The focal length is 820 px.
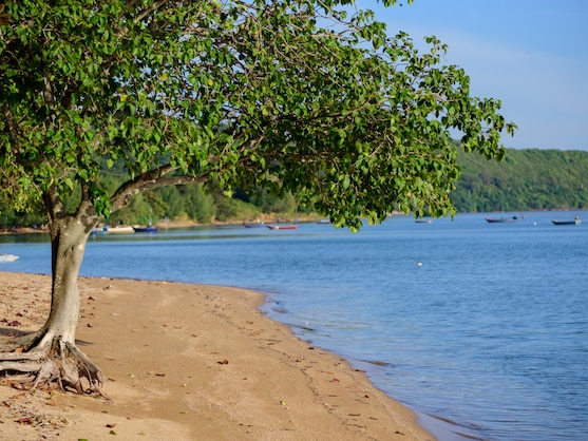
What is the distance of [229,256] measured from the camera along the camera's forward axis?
7671cm

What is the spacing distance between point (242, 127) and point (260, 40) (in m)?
1.45

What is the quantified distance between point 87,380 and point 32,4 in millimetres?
6016

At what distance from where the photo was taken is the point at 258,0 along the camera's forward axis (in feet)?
44.5

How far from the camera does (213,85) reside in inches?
497

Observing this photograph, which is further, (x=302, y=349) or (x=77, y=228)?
(x=302, y=349)

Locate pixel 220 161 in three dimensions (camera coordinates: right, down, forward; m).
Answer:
(-1.15, -0.91, 12.66)

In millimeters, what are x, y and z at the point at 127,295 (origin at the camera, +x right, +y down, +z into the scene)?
(-6938, 3139, 33991)

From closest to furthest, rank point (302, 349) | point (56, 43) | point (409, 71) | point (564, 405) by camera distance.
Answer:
point (56, 43) < point (409, 71) < point (564, 405) < point (302, 349)

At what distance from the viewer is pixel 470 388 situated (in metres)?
18.6

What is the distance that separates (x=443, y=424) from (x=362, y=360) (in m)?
6.63

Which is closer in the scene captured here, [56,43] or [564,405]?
[56,43]

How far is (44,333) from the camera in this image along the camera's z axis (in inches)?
533

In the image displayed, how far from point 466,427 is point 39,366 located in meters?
7.67

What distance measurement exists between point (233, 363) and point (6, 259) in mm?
47665

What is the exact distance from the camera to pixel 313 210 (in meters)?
15.5

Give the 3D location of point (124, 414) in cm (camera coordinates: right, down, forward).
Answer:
(-258, 294, 1242)

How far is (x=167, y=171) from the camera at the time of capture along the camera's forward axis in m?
13.2

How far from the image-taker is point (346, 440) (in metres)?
13.0

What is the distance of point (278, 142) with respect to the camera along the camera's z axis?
44.9 feet

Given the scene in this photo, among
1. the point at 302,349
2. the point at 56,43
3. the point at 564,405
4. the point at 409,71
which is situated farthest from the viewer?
the point at 302,349

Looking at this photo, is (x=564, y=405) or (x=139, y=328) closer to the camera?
(x=564, y=405)

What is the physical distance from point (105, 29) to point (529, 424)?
10547 mm
